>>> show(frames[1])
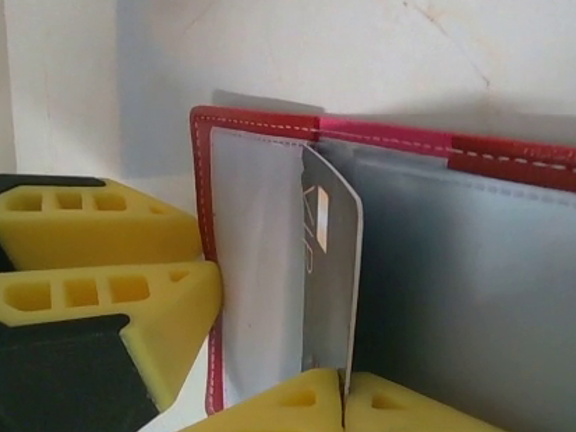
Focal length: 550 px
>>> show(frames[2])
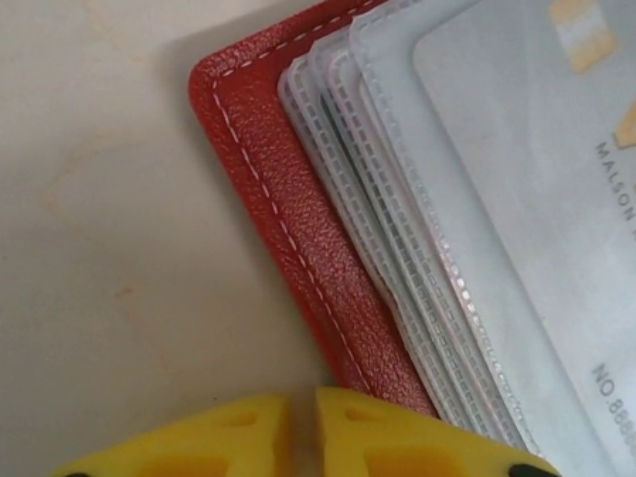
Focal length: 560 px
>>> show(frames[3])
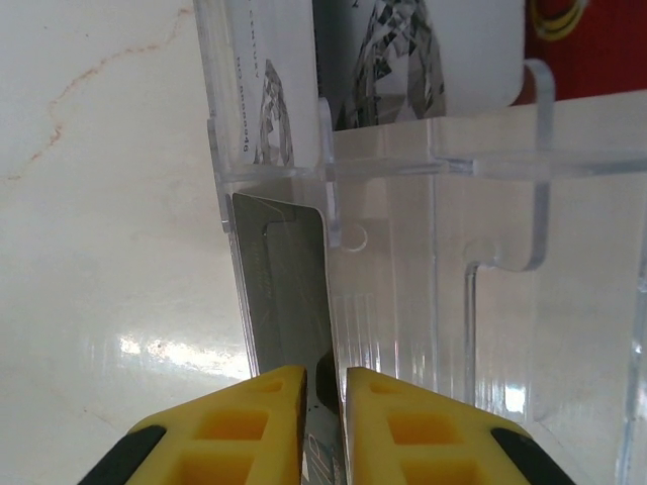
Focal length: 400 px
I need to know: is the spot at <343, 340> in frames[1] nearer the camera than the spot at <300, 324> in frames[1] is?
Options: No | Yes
Yes
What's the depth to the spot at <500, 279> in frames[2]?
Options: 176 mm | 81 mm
81 mm
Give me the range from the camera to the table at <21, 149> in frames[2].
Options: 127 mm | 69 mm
69 mm
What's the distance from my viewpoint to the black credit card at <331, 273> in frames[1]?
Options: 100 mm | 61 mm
100 mm
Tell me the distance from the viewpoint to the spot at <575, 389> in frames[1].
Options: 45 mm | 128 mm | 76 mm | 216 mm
76 mm
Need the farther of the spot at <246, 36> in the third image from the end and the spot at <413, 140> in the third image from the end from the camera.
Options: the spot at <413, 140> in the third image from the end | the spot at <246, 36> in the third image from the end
the spot at <246, 36> in the third image from the end
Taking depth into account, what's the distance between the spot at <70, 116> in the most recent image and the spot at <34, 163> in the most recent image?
19 mm
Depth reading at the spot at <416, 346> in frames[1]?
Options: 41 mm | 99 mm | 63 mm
99 mm
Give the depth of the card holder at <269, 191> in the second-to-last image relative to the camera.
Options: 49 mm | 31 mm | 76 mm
76 mm
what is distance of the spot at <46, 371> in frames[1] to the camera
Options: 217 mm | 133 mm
133 mm
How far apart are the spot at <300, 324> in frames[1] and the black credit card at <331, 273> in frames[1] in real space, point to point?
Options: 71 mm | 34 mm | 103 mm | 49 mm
34 mm
